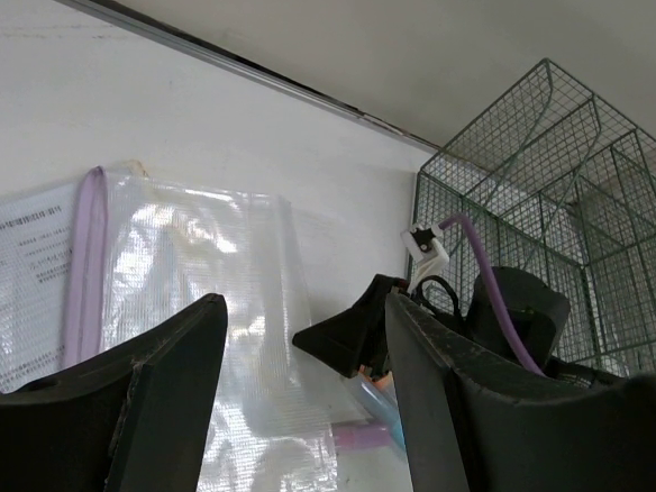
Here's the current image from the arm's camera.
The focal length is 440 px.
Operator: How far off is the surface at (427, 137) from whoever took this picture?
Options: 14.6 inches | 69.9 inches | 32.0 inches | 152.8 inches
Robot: 32.0 inches
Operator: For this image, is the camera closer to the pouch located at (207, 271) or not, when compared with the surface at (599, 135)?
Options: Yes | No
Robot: Yes
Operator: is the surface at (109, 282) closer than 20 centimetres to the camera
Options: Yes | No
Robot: No
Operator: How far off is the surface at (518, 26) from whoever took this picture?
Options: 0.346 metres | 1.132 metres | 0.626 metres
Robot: 0.626 metres
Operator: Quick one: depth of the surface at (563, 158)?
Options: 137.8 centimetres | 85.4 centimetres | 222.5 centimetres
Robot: 85.4 centimetres
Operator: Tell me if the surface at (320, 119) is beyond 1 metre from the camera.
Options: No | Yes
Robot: No
